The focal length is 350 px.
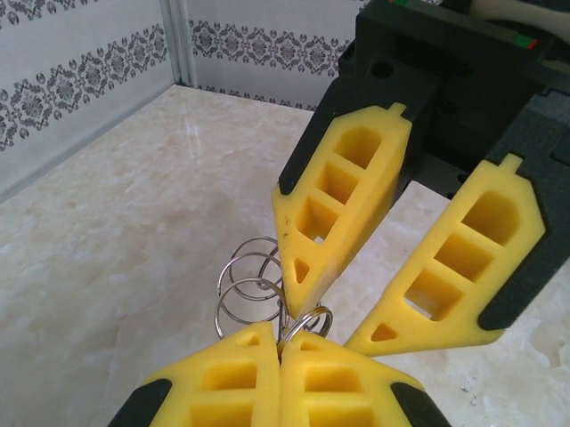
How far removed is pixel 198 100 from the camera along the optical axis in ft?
2.208

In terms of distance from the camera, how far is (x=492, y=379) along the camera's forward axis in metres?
0.295

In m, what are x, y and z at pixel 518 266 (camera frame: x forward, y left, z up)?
(0.080, -0.055, -0.012)

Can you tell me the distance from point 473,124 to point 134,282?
0.344m

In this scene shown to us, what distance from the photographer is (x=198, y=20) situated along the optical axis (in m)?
0.699

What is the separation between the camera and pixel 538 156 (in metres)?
0.079

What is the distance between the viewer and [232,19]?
67.3 cm

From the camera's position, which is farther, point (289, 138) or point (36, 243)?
point (289, 138)

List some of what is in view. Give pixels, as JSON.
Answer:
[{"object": "small silver metal ring", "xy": [305, 323]}]

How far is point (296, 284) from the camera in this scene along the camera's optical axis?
0.100m

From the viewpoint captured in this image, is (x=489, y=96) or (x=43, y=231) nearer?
(x=489, y=96)

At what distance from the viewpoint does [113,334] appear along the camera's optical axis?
1.046 ft

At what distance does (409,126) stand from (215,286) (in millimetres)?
301

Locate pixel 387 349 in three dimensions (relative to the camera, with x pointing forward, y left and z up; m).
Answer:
(0.089, -0.028, -0.034)

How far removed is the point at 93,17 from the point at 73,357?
514 millimetres

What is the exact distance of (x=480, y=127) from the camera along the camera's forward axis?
0.344 ft

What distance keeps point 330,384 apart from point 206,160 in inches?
18.97

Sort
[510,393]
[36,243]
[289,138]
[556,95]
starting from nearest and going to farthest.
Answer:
[556,95]
[510,393]
[36,243]
[289,138]
